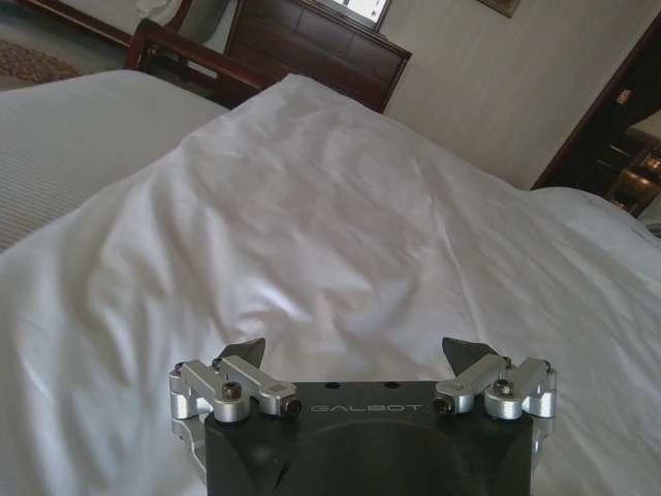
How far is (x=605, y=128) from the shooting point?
124.65 inches

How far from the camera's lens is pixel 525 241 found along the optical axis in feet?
2.752

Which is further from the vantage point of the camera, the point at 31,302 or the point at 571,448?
the point at 571,448

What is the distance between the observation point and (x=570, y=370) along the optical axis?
0.474 meters

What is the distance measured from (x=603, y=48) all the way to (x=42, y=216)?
376.8 centimetres

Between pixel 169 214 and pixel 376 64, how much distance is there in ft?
8.757

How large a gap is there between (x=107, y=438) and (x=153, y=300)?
0.092 meters

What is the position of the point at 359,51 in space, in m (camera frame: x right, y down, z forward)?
(0.181, -1.326, 2.669)

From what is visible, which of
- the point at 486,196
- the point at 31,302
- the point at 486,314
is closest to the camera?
the point at 31,302

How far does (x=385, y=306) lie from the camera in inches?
15.89

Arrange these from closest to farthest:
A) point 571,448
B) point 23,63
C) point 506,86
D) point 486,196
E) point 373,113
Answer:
point 571,448, point 486,196, point 373,113, point 23,63, point 506,86

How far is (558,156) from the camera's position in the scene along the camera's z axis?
334.7 centimetres

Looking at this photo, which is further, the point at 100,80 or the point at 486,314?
the point at 100,80

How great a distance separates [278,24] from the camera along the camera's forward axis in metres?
2.611

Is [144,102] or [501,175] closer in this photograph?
[144,102]

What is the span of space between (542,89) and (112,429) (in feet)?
12.177

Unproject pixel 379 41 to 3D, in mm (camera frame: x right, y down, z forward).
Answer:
(306, -1373, 2641)

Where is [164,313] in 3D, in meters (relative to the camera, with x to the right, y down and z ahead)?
(-0.110, 0.040, 0.268)

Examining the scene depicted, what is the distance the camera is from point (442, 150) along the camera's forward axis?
134.0 centimetres

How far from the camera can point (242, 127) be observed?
719 mm

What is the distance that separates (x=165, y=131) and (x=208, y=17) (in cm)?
206.2

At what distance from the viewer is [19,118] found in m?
0.750

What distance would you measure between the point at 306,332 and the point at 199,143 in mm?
405
